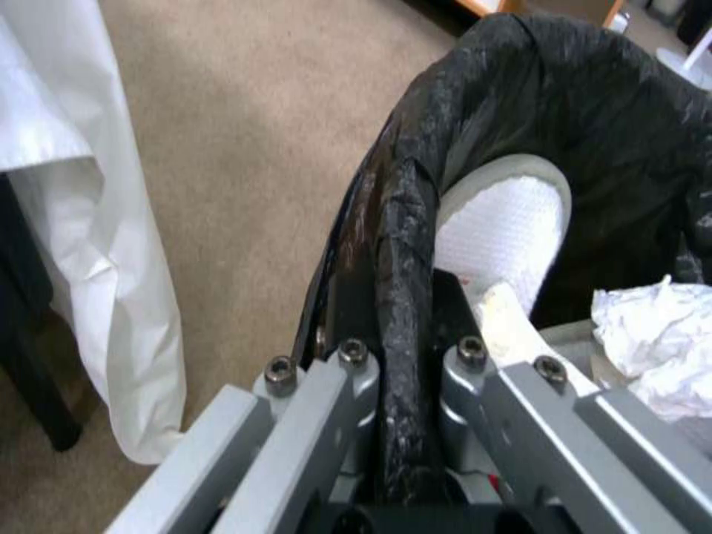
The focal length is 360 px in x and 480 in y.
Depth estimate for point (612, 55), please. In meters, please. About 0.152 metres.
Depth estimate for point (516, 253), please. In meters, please. About 0.192 metres.
Depth estimate for point (313, 188), please. In meters, please. About 0.746 metres.
Depth estimate for point (112, 212), please. In meters, please. About 0.295 metres.
Depth estimate for point (47, 232), please. In meters, please. About 0.268 metres.
Depth estimate for point (663, 99), please. In meters, please. About 0.161 metres.
Give me the range from the camera to point (367, 455). In meters, please. About 0.093 metres.
Between point (47, 232) and point (663, 99), how far is it (meters)? About 0.383 metres.
